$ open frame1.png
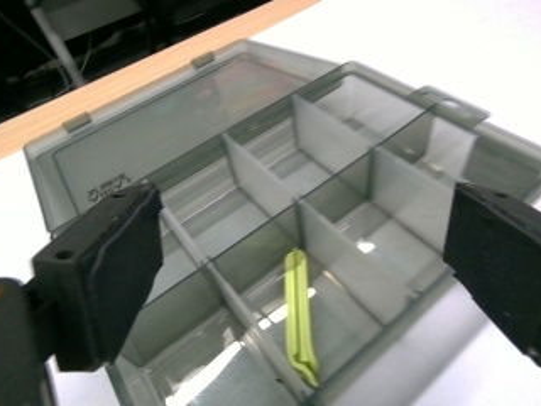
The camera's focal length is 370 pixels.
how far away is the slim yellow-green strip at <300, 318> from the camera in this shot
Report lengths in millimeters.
Around 160 mm
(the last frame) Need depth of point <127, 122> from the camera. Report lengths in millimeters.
Around 280 mm
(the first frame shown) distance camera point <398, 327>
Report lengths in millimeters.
Around 120 mm
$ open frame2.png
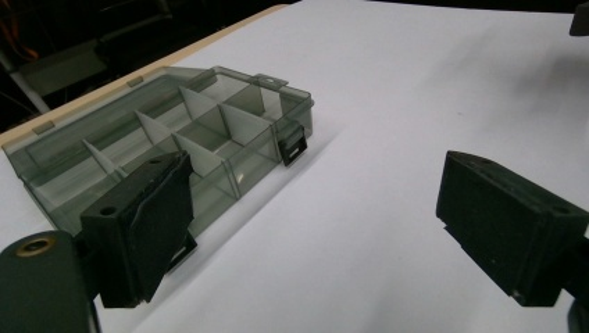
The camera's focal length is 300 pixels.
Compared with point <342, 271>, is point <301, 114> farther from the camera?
Yes
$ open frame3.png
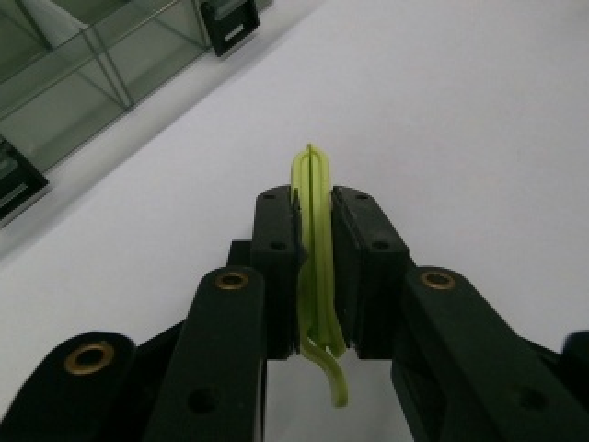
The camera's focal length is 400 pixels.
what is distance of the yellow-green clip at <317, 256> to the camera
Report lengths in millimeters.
Around 93 mm
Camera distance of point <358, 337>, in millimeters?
Around 82 mm
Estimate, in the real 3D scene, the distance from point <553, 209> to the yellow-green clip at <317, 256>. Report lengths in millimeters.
Around 100 mm
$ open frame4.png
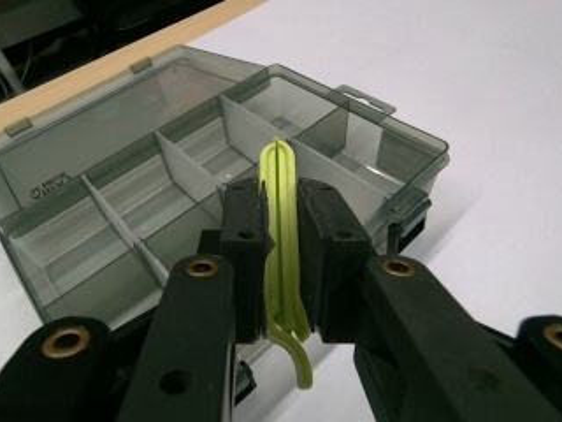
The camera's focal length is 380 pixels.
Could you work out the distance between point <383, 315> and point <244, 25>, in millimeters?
Around 379 mm
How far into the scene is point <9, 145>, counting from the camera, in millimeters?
Around 268 mm
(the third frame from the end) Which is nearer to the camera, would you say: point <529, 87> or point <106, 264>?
Point <106, 264>
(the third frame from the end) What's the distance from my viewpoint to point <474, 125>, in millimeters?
Around 261 mm
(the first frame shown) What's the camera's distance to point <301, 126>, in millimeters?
Around 217 mm
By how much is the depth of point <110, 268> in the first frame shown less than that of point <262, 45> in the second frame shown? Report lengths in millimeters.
370 mm
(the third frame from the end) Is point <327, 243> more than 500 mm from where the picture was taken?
No
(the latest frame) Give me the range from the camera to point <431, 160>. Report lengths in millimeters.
Around 187 mm
